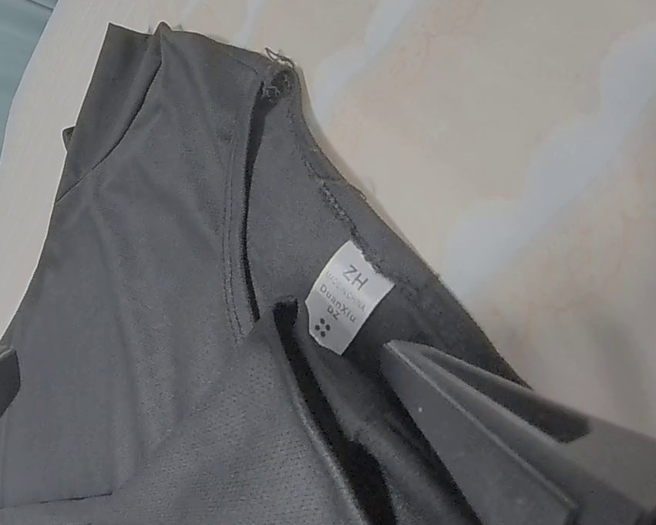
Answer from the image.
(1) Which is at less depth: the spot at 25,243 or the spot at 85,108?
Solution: the spot at 85,108
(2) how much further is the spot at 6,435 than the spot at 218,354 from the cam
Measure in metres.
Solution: about 0.189 meters
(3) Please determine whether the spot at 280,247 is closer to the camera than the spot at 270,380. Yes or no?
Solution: no
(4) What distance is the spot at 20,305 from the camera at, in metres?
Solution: about 0.367 meters
